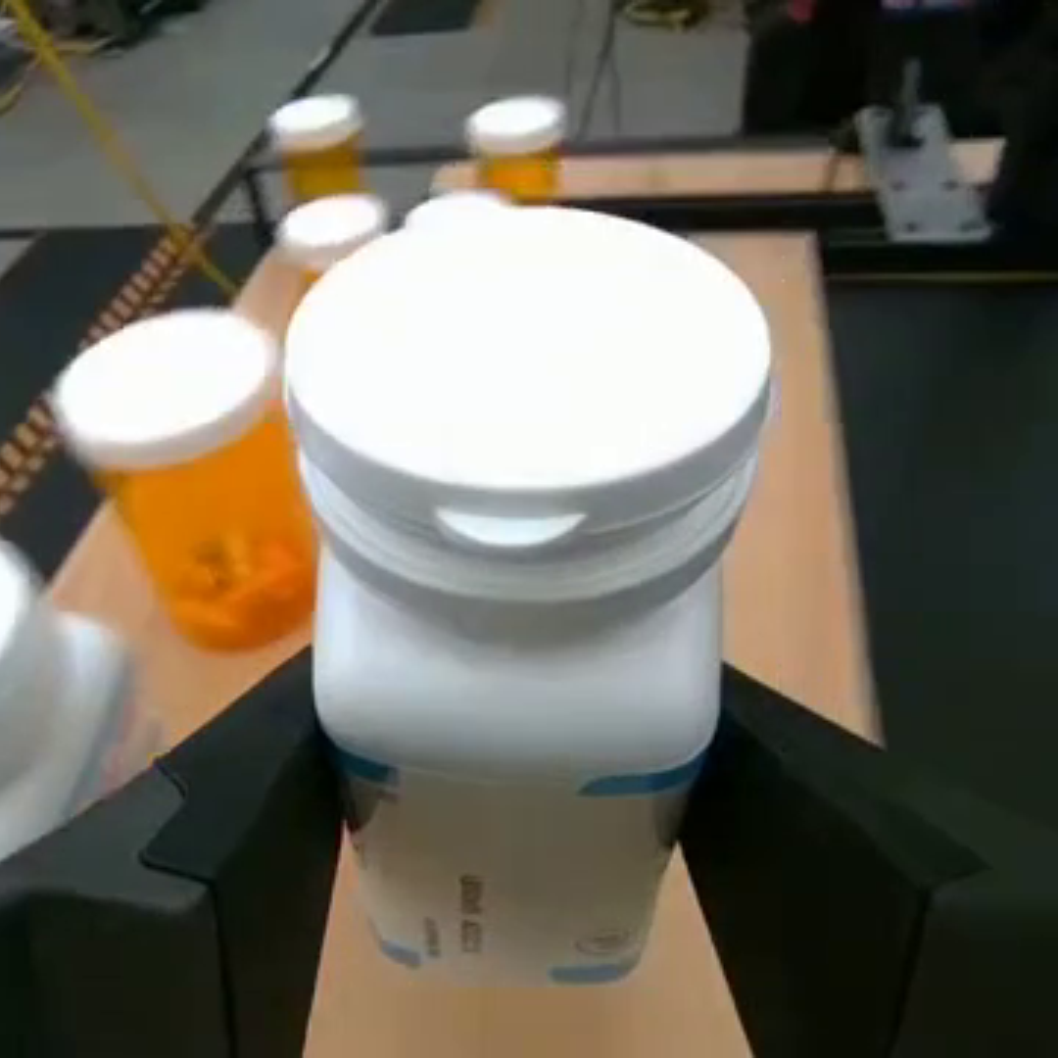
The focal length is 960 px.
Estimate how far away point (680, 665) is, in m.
0.08
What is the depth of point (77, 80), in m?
3.71
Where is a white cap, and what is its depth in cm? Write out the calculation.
Location: (512, 127)
Edges: (465, 131), (562, 121)
Size in pixels = √((562 - 465)² + (131 - 121)²) = 98 px
Actual size ≈ 2.7 cm
Depth = focal length · actual size / size in pixels = 960 · 2.7 / 98 = 26.4 cm
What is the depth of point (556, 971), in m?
0.12
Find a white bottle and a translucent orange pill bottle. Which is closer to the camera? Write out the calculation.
White bottle: pixel (533, 348), depth ≈ 7.3 cm
Translucent orange pill bottle: pixel (166, 395), depth ≈ 18.5 cm
Depths: 7.3 < 18.5
Closer to the camera: white bottle
